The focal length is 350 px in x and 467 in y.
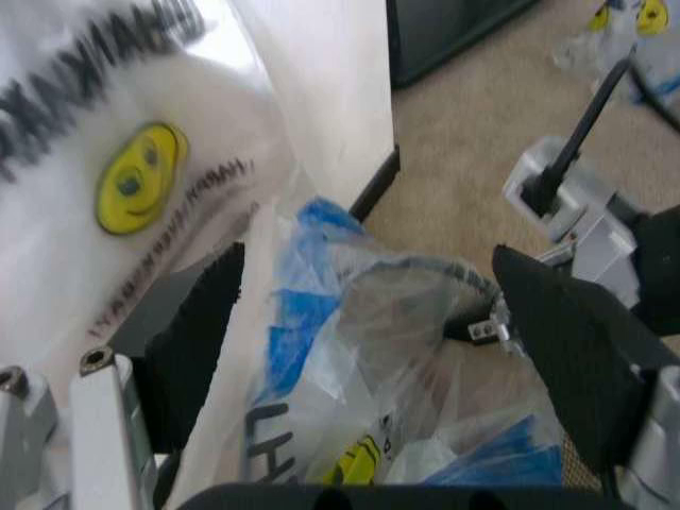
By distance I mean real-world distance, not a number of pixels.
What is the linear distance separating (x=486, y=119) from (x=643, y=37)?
0.335 metres

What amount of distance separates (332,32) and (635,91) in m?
0.724

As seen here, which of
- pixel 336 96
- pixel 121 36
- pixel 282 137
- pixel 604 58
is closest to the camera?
pixel 121 36

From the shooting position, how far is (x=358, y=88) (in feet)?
2.100

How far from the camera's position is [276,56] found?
0.475 meters

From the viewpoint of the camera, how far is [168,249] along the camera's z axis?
1.249ft

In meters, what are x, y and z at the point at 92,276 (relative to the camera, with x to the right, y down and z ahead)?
(-0.225, 0.013, 0.313)

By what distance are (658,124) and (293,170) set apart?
0.810 m

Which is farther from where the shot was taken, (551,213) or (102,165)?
(102,165)

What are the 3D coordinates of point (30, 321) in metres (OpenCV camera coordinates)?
(-0.250, 0.038, 0.277)

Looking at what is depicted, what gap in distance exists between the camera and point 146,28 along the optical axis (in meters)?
0.305

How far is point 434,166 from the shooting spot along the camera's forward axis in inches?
32.72

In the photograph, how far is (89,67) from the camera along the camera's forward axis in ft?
0.946

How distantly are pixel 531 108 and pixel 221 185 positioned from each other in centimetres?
80.1

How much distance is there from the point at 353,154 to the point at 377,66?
0.134 m

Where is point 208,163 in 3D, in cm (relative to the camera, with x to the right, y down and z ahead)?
(-15.0, -8.3, 39.9)

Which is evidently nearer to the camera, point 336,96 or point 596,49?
point 336,96

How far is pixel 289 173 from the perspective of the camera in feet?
1.462

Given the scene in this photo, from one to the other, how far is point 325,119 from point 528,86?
64.3cm

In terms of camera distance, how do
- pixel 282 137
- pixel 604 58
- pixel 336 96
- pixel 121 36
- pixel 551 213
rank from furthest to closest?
pixel 604 58 → pixel 336 96 → pixel 282 137 → pixel 121 36 → pixel 551 213

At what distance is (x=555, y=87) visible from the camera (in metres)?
0.887

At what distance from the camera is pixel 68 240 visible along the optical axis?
293 mm
